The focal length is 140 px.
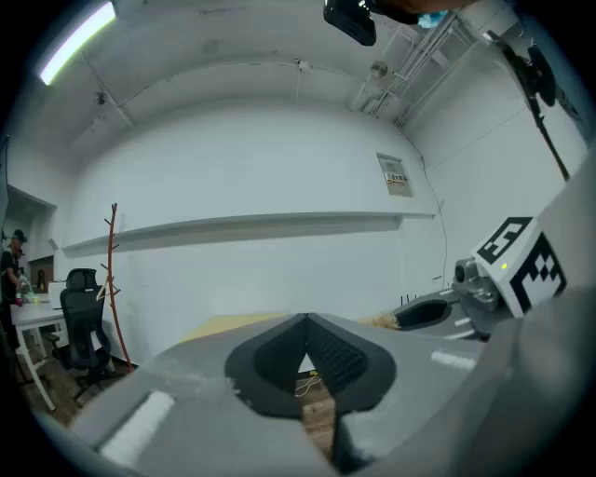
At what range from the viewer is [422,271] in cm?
128.6

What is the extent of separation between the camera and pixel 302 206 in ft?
3.47

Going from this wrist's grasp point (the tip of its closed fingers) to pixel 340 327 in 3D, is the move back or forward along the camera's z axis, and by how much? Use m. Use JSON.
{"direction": "back", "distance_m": 0.032}

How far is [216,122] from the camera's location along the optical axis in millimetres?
1068

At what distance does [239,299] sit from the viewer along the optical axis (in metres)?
1.00

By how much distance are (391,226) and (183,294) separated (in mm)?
2099

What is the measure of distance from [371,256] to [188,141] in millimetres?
2111

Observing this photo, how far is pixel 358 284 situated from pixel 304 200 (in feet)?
2.90

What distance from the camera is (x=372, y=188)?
123.1 cm

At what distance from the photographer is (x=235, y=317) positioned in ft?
2.98

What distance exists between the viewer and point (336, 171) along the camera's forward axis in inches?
46.59

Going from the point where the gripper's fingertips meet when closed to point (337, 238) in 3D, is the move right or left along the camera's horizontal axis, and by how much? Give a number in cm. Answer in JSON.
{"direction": "right", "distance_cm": 32.7}

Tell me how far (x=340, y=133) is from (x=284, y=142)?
0.66m

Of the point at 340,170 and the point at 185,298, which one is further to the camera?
the point at 340,170

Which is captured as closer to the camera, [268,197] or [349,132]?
[268,197]

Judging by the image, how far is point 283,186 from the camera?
1058 millimetres

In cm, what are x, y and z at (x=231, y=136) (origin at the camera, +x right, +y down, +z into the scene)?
(-64.1, -95.2, 106.4)

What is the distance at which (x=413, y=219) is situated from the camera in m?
1.37

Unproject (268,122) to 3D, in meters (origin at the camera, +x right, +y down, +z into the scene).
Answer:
(-0.319, -1.172, 1.165)

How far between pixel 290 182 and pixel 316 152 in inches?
17.10

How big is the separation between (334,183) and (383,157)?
848 mm

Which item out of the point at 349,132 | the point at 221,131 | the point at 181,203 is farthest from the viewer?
the point at 349,132

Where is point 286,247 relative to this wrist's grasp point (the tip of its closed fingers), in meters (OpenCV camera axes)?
(-0.122, 0.019, 1.030)

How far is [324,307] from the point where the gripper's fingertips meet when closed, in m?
1.15

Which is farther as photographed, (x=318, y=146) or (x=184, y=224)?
(x=318, y=146)

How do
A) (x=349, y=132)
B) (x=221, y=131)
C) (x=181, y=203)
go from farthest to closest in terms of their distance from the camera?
1. (x=349, y=132)
2. (x=221, y=131)
3. (x=181, y=203)

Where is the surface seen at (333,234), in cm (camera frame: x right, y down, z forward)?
(30.0, -3.8, 123.9)
